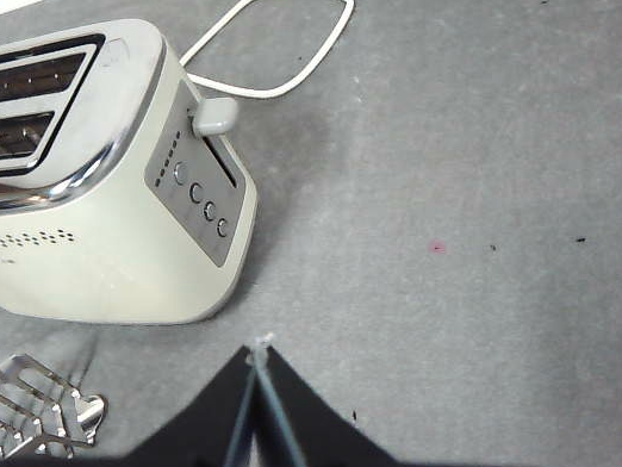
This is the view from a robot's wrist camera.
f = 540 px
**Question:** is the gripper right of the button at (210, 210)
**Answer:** Yes.

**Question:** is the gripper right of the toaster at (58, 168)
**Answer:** Yes.

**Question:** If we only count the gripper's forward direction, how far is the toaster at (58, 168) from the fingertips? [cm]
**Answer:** ~18.5 centimetres.

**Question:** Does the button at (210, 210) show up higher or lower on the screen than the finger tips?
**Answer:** Higher.

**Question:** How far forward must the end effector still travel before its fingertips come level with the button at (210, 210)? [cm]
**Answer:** ~25.2 centimetres.

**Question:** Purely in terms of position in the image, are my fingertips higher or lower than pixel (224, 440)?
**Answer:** Higher.

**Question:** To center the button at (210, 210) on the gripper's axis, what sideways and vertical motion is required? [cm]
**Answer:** Left by 3.7 centimetres, then down by 3.4 centimetres.

